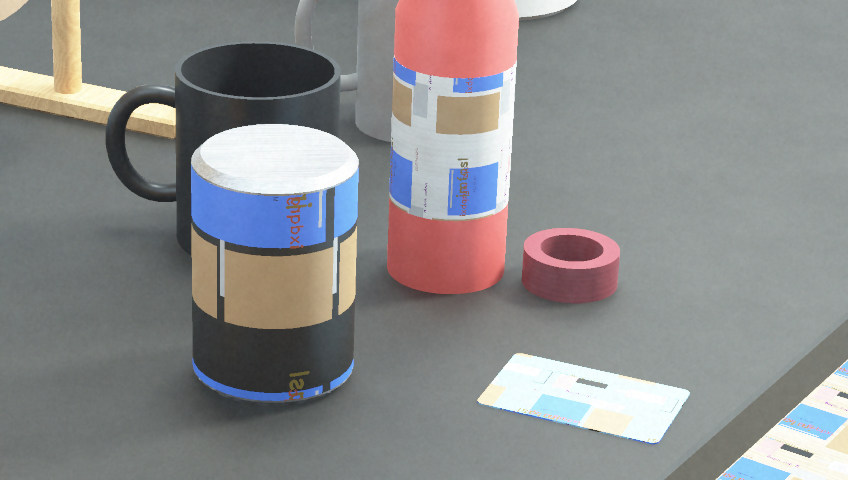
The can at (x=273, y=263) and the card at (x=585, y=398) sit about 16.0 cm from each other.
From the viewpoint of this photo, the card at (x=585, y=398) is 101.3 cm away.
Taking depth into account, point (x=271, y=433) and point (x=380, y=2) are 35.8 cm apart.
Between point (x=650, y=440) and point (x=181, y=224), the distance is 29.1 cm.
From the viewpoint of this photo, the can at (x=273, y=263) is 96.3 cm away.
Between point (x=271, y=433) and point (x=765, y=468), the one that lies farther from the camera is point (x=765, y=468).
